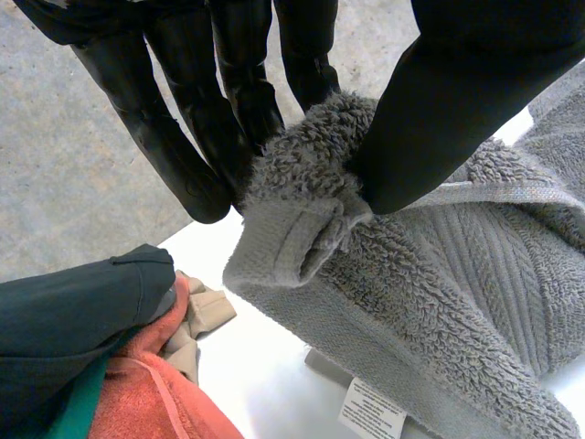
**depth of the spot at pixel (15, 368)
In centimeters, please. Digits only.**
20.4

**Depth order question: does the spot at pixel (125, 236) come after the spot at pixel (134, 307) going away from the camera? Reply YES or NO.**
YES

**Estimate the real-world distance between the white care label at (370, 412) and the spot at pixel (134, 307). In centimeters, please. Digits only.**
19.6

